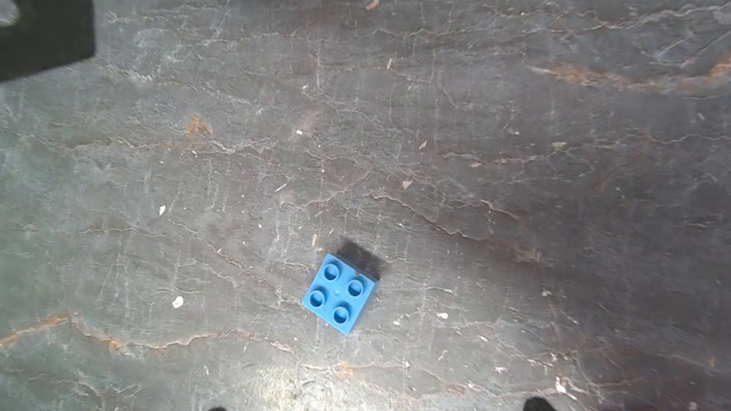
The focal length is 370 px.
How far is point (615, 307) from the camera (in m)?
0.204
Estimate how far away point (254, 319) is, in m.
0.237
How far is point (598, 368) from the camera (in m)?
0.203
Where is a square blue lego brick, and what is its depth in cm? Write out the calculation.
Position in the image: (342, 288)
Edges: (324, 320), (353, 267)
Span in pixels = sqrt((353 - 324)**2 + (320 - 267)**2) = 60 px
Physical span ~ 3.2 cm
Depth = focal length * physical span / span in pixels = 370 * 3.2 / 60 = 19.7 cm
